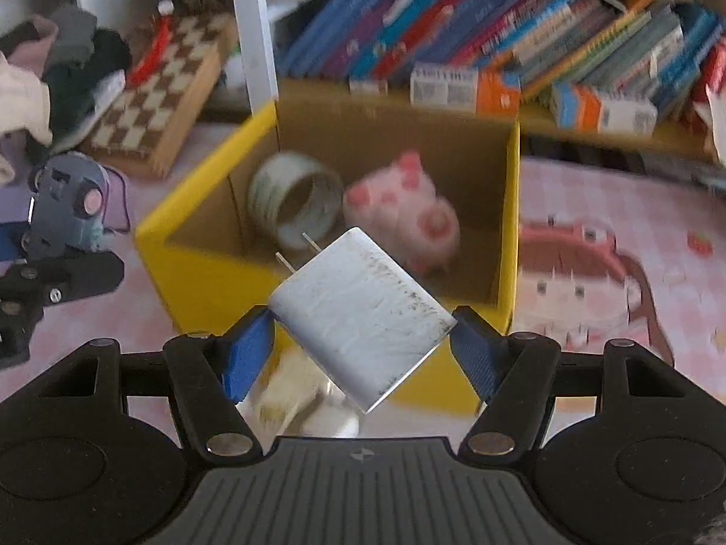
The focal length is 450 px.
[request] narrower than 2cm, the white charger plug located at (362,319)? Reply YES or NO.
[reply] NO
[request] What's the depth of the white charger plug located at (362,319) in this frame? Answer in cm. Just the number.
[reply] 13.1
[request] Where along the depth axis is the pink plush pig located at (403,211), counting from the camera? Answer in cm. Just the number.
[reply] 36.7
